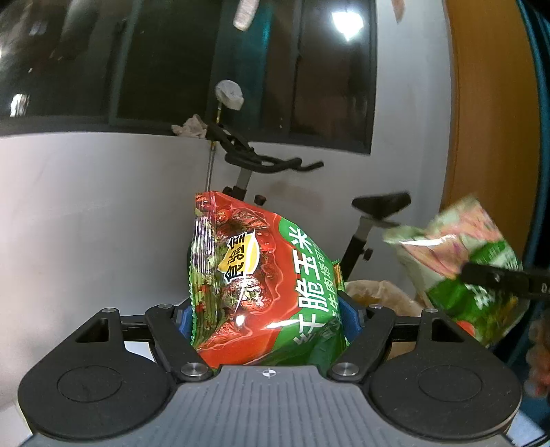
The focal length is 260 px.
Operator: The red bag located at <264, 285> closer than 200 mm to the lens?
Robot: yes
Operator: What's nearer the camera in this picture, pixel <272, 379> or pixel <197, 39>?
Robot: pixel <272, 379>
Operator: distance from pixel <332, 235> to the red bag located at <264, 285> in millimeters? No need to be exact.
Robot: about 1192 mm
Operator: Tell me the distance between the camera and pixel <202, 73>. In millimeters, please. No need to be exact.
Robot: about 1394 mm
Operator: Tell me the distance from the viewpoint to pixel <332, 235>. In millimeters, please. No need to be exact.
Robot: about 1253 mm
Operator: Find the distance between pixel <57, 309> and the camera. In millimeters, please. No need to be exact.
Robot: about 711 mm
